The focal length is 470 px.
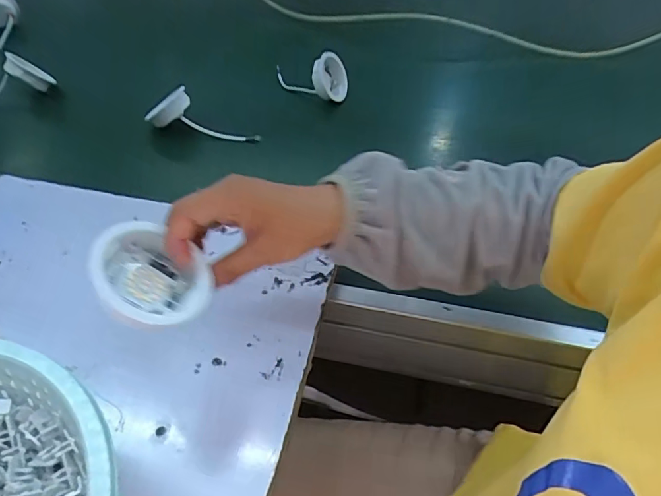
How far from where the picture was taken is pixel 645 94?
0.950 meters

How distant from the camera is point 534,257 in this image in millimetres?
375

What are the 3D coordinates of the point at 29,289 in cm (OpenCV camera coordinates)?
(-28.4, 3.9, 44.6)

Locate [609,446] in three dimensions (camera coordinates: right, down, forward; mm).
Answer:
(122, 87, 207)

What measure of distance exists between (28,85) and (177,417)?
642 mm

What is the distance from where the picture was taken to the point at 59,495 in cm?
27.6

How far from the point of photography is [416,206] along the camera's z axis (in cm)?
35.2

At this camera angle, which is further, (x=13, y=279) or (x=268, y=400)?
(x=13, y=279)

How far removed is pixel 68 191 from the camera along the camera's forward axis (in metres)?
0.530

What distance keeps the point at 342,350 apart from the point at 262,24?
76.6 centimetres

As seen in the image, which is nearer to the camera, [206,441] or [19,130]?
[206,441]

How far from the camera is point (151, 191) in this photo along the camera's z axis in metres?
0.766

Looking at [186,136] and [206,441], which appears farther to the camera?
[186,136]

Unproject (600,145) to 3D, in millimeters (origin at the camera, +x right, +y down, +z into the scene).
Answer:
(576, -219, 1009)

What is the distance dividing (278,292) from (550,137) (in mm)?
790

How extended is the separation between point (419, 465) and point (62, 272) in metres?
0.408

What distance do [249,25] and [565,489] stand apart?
1.036 meters

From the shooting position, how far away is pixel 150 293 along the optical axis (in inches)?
11.85

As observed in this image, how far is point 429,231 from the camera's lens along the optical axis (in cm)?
35.3

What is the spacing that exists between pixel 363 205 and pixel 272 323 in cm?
15.2

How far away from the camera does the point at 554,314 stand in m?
0.483

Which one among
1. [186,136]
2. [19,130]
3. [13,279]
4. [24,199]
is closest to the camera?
[13,279]

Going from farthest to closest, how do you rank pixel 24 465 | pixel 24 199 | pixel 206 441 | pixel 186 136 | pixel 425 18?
pixel 425 18 → pixel 186 136 → pixel 24 199 → pixel 206 441 → pixel 24 465
